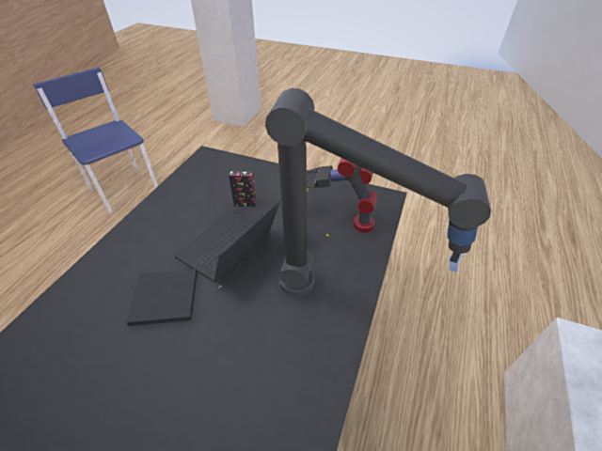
Give the depth of the box located at x=163, y=298 relative to the camera. Use meters.
=> 1.23 m
Is the spot at x=297, y=206 less than 0.54 m away from where the picture was taken? Answer yes or no.
=> No
Which is closest to the camera between the spot at x=293, y=269 and the spot at x=594, y=267?
=> The spot at x=293, y=269
distance from the box located at x=163, y=298 to the spot at x=278, y=259? Use meters.
=> 0.44 m
Which is farther out, the spot at x=283, y=282 or the spot at x=415, y=368?
=> The spot at x=415, y=368
What's the distance from my viewpoint to the spot at x=278, y=259? Use meters.
=> 1.39 m
How far into the scene is the spot at x=562, y=449, counting from the camera? Use meters.
=> 1.17 m
